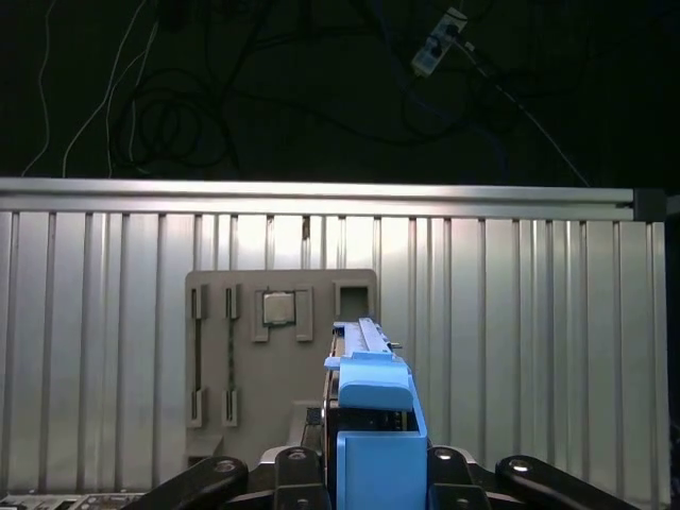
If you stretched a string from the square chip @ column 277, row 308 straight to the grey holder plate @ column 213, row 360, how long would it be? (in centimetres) roughly 9.0 cm
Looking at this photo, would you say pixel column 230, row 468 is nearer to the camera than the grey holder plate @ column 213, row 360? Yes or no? Yes.
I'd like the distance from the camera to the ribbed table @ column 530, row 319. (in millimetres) About 475 mm from the camera.
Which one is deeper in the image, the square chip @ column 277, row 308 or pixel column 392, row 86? pixel column 392, row 86
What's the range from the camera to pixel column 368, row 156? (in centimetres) Estimated at 129.6 cm.
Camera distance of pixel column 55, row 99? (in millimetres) The camera is 1287 mm from pixel column 55, row 99.
